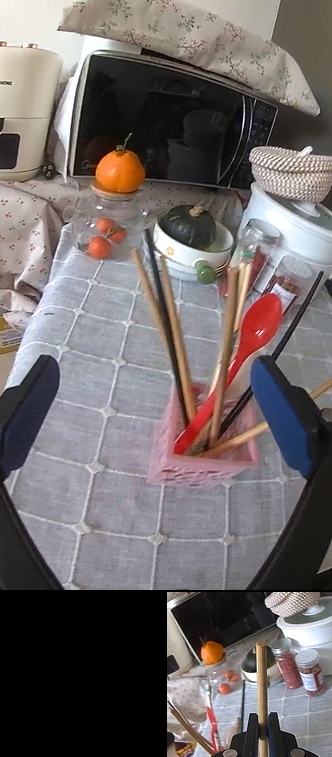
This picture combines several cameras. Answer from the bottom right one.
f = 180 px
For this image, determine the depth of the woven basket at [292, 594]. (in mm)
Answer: Depth: 430 millimetres.
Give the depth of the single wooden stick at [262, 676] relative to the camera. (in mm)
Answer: Approximately 114 millimetres.
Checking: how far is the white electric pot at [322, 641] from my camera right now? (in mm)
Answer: Around 430 millimetres.
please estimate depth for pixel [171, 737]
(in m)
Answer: About 0.237 metres from the camera.
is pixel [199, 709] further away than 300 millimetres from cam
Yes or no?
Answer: Yes
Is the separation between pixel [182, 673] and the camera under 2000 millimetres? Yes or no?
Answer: Yes
